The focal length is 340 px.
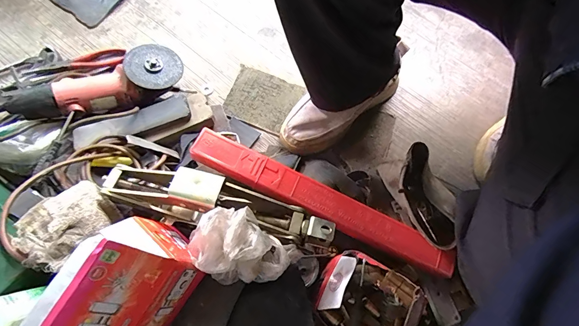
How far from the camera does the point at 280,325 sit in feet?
1.39

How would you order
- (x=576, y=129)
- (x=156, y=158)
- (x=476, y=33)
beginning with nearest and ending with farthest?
(x=576, y=129) → (x=156, y=158) → (x=476, y=33)

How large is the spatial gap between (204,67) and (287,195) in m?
0.33

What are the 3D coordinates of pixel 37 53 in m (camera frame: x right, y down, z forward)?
(-0.461, -0.200, 0.624)

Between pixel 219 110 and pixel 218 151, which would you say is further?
pixel 219 110

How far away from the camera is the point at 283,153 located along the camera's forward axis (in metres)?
0.60

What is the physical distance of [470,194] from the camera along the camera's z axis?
38.9 cm

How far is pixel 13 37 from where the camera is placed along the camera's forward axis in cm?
62.9

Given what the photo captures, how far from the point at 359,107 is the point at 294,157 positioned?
139mm

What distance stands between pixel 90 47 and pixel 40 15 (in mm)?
109

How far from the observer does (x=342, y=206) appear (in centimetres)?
50.0

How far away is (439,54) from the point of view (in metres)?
0.68

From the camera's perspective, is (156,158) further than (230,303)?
Yes

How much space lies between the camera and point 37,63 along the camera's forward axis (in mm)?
616

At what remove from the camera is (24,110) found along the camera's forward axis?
510mm

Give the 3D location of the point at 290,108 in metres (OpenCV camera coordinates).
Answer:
(0.001, -0.103, 0.640)

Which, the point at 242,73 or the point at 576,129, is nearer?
the point at 576,129

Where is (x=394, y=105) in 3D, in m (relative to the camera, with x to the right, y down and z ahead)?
(0.198, -0.108, 0.646)

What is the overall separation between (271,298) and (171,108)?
0.34 metres

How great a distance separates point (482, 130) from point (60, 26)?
0.82m

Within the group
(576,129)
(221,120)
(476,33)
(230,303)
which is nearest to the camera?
(576,129)

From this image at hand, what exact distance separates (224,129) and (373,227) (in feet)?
1.00

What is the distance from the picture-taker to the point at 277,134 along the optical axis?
2.056ft
